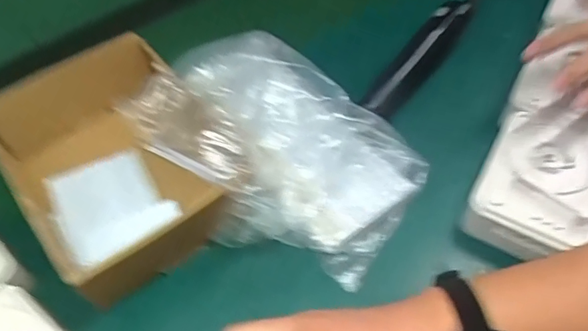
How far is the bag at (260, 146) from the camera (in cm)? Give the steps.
Edge pixels: (151, 78), (376, 256)
Real size ≈ 26.2 cm
Size in the image = √((376 - 151)² + (256 - 78)²) = 287 px
Focal length ≈ 520 px
Depth = focal length · real size / size in the image = 520 · 26.2 / 287 = 47.5 cm
